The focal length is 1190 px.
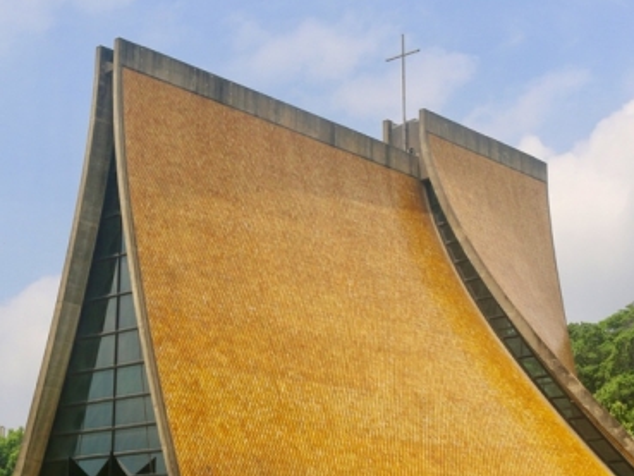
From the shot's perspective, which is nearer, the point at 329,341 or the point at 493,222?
the point at 329,341

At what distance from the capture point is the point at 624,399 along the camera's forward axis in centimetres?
4050

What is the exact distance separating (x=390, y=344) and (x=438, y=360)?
1.51 metres

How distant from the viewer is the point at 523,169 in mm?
37831

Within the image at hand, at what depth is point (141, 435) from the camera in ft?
75.7

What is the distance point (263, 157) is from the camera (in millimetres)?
26916

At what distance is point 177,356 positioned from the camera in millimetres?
21804

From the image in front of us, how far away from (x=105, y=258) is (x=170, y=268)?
2.65 m

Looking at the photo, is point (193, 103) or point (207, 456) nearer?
point (207, 456)

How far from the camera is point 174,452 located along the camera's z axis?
20.8 m

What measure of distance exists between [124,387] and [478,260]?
10737 mm

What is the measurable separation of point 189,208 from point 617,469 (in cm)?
1192

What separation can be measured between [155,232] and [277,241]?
352 centimetres

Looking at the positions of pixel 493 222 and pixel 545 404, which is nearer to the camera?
pixel 545 404

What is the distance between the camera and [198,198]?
24463mm

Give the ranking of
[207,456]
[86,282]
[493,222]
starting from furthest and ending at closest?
1. [493,222]
2. [86,282]
3. [207,456]

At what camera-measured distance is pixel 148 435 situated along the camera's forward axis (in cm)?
2292

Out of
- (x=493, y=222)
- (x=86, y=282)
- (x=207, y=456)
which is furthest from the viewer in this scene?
(x=493, y=222)

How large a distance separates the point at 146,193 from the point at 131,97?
2258mm

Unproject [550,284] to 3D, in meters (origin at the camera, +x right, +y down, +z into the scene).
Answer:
(6.99, 1.39, 36.01)

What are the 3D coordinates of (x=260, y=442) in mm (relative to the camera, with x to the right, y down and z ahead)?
(-1046, 3768, 21874)

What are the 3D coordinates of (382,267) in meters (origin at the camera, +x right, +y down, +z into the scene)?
(1.53, 0.69, 28.19)

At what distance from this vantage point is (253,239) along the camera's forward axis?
25098 mm
